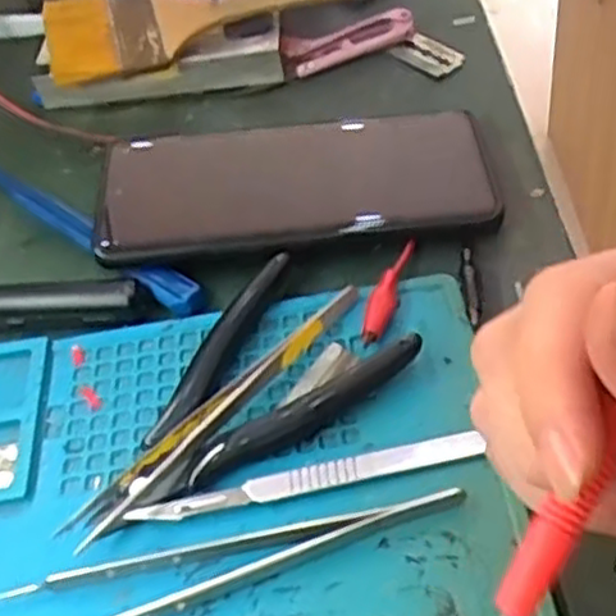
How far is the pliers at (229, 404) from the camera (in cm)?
30.0
